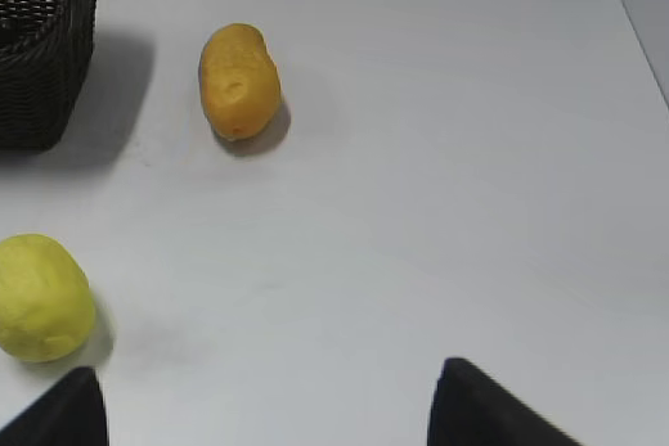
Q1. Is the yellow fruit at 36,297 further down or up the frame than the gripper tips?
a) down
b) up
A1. b

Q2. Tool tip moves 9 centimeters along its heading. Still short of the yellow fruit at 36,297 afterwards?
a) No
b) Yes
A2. b

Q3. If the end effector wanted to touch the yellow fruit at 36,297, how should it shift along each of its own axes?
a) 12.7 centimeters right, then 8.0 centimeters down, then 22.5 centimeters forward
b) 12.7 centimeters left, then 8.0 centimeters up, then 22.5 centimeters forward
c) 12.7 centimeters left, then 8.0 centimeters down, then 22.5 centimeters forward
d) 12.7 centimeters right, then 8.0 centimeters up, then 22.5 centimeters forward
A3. c

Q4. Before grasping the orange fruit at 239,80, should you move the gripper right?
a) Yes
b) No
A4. b

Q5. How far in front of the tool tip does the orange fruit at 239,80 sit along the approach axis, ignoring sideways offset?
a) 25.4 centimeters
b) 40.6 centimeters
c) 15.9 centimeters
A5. b

